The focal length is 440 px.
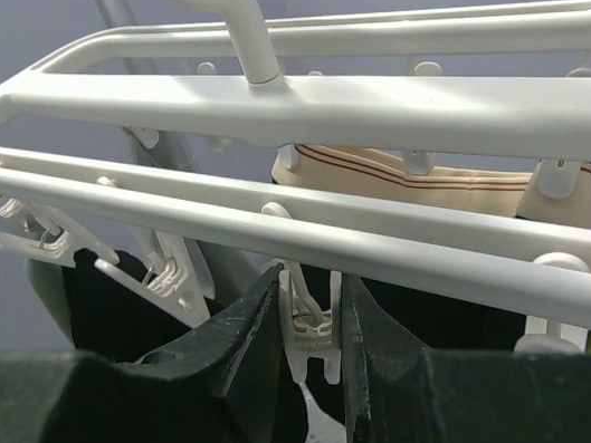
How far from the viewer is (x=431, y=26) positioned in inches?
7.13

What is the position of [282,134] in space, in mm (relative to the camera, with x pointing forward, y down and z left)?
(148, -29, 4)

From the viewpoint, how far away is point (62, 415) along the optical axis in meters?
0.035

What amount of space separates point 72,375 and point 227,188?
103 mm

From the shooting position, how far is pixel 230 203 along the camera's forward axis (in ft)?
0.449

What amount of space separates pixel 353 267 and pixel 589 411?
3.24 inches

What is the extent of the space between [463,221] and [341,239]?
0.030m

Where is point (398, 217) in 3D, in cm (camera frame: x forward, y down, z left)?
(11.2, -0.1, -2.7)

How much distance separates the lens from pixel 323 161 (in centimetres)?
22.6

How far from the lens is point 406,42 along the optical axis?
18.9 cm

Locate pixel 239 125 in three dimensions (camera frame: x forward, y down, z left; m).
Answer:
(0.155, -0.034, 0.019)

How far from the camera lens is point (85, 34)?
1.949 feet

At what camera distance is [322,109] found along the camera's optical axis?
0.449 ft

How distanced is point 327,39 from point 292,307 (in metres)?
0.132

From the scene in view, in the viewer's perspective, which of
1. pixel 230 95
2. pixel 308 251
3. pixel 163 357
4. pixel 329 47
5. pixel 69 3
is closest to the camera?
pixel 163 357

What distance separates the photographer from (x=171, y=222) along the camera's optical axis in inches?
5.36

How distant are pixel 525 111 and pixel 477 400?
0.328 feet

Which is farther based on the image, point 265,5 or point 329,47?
point 265,5

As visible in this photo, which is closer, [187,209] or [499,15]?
[187,209]

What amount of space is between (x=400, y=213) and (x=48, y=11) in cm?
62.3

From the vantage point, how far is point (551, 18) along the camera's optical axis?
15.9 centimetres

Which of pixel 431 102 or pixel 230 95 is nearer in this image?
pixel 431 102

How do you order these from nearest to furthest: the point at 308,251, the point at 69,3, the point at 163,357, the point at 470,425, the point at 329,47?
1. the point at 470,425
2. the point at 163,357
3. the point at 308,251
4. the point at 329,47
5. the point at 69,3
